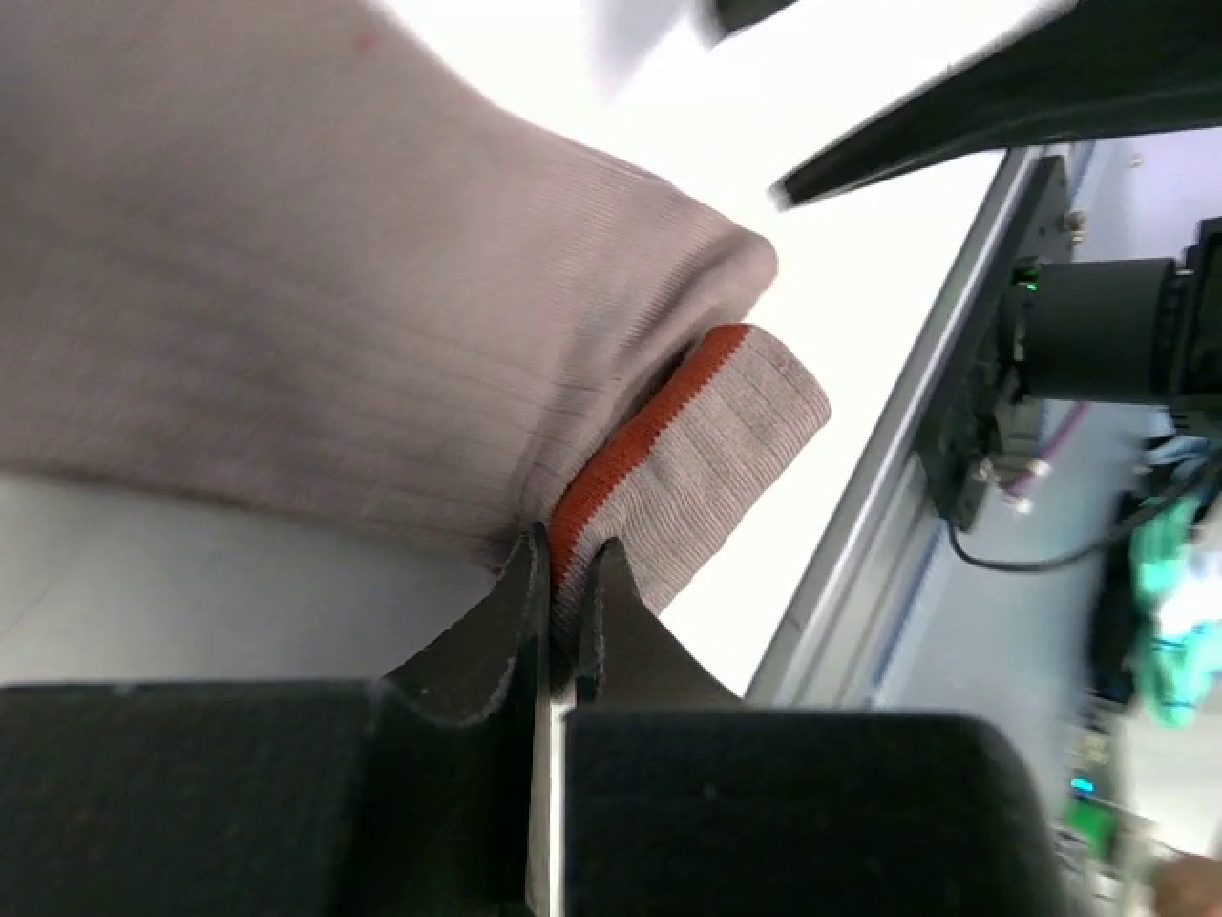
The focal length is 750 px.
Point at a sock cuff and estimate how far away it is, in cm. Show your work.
Position in the image: (673, 482)
Edges: (617, 433), (728, 536)
Size in the image = √((728 − 617)² + (536 − 433)²) = 151 px
Actual size ≈ 3.0 cm
Distance = focal length × actual size / size in the image = 750 × 3.0 / 151 = 14.9 cm
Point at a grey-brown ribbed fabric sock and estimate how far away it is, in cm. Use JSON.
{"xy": [312, 285], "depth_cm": 12.0}
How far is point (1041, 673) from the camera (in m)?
0.52
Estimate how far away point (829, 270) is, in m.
0.24
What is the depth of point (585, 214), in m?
0.15
